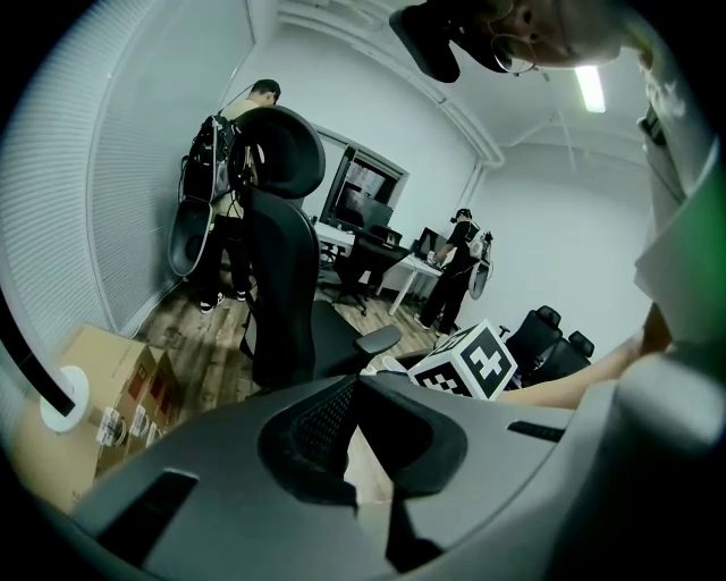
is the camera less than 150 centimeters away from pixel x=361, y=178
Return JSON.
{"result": false}
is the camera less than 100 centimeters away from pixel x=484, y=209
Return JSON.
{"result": false}
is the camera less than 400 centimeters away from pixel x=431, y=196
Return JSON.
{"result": true}
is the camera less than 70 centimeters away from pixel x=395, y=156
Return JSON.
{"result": false}
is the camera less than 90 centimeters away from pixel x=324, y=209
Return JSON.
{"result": false}
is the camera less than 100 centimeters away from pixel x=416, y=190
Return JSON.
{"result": false}
